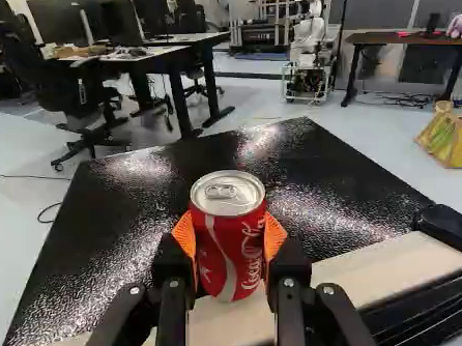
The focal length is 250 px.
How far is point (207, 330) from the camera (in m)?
0.21
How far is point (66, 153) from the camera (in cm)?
210.7
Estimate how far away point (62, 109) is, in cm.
179.3
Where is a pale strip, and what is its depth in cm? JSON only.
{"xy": [408, 266], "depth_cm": 23.3}
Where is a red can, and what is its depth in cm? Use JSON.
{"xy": [231, 254], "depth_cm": 18.3}
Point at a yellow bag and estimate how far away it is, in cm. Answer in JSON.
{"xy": [454, 139], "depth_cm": 161.1}
